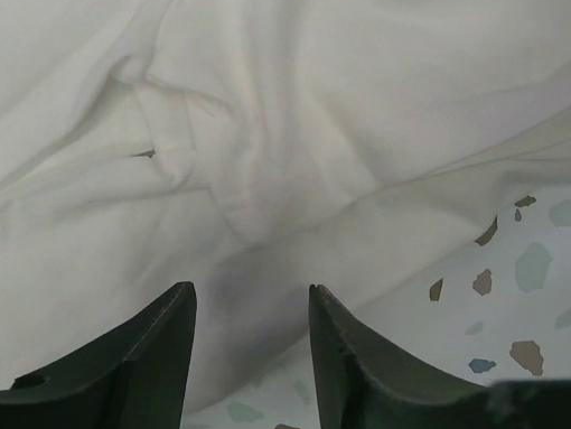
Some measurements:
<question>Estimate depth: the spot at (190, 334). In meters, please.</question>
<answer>0.139</answer>
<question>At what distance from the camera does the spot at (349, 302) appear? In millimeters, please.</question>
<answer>180</answer>
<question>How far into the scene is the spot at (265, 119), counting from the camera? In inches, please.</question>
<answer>6.4</answer>
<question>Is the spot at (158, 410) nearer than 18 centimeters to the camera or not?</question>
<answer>Yes</answer>
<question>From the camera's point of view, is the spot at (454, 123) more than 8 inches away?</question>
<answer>No</answer>
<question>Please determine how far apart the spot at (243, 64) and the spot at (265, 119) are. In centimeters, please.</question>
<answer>2.1</answer>
